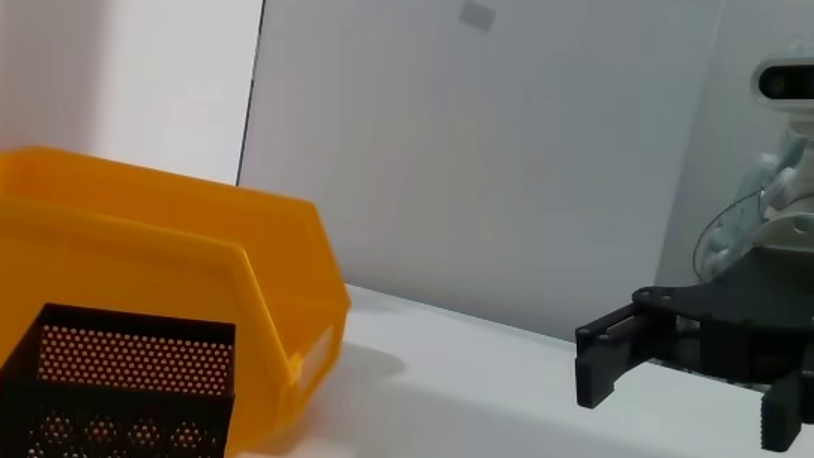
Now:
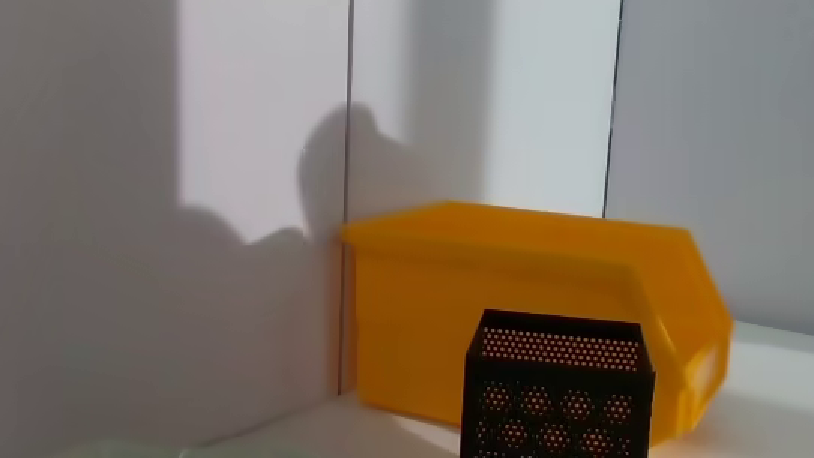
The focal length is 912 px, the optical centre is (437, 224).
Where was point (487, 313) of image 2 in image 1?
[49, 307]
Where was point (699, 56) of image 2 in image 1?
[347, 14]
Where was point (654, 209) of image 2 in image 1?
[292, 168]
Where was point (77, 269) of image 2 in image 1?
out of view
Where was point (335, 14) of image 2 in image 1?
out of view
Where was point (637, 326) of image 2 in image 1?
[232, 328]
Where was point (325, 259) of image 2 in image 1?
out of view
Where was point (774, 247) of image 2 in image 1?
[404, 216]
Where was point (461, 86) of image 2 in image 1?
[68, 13]
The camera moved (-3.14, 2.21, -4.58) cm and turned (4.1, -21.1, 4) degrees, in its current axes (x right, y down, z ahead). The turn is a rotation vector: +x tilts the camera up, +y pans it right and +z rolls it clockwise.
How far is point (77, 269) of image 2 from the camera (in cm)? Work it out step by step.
In image 1: out of view, so can't triangulate
Depth: about 42.8 cm
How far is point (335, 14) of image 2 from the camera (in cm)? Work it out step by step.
In image 1: out of view, so can't triangulate
Depth: about 54.9 cm
